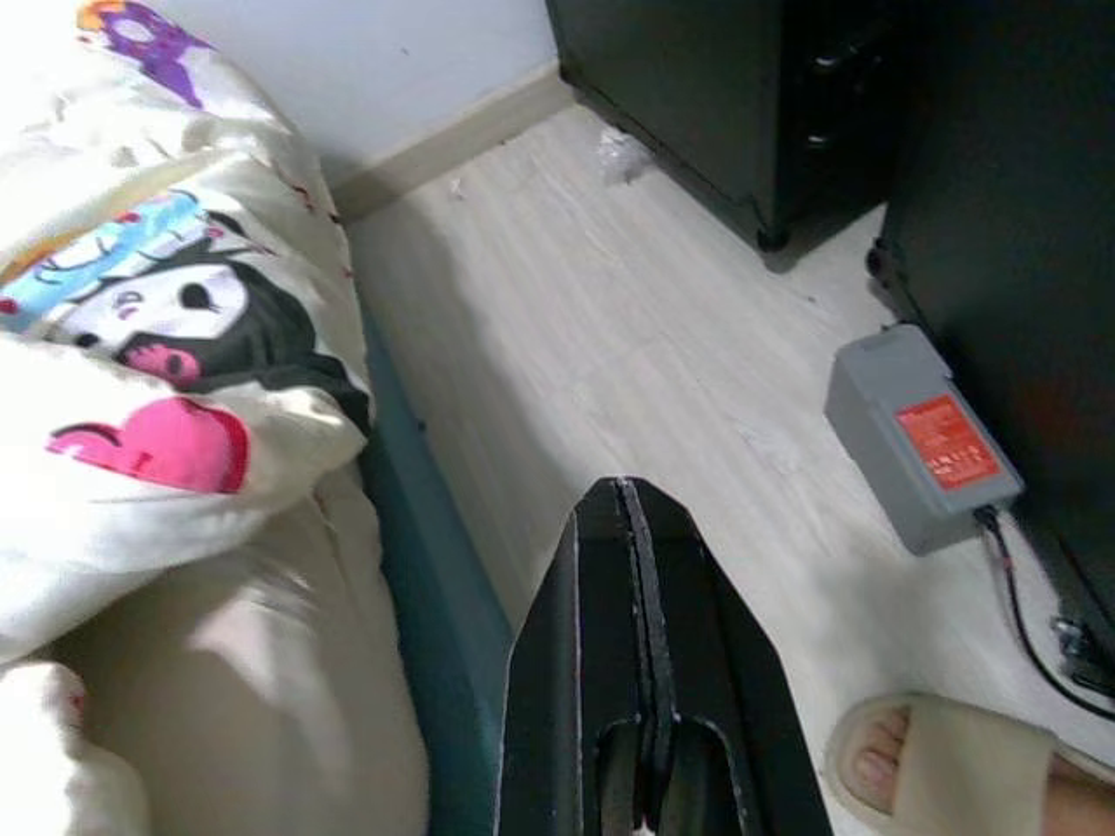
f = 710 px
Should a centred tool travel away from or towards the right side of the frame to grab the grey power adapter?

Towards

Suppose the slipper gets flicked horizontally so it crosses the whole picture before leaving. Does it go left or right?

Left

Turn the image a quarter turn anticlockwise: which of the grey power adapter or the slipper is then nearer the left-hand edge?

The grey power adapter

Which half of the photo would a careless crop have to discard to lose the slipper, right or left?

Right

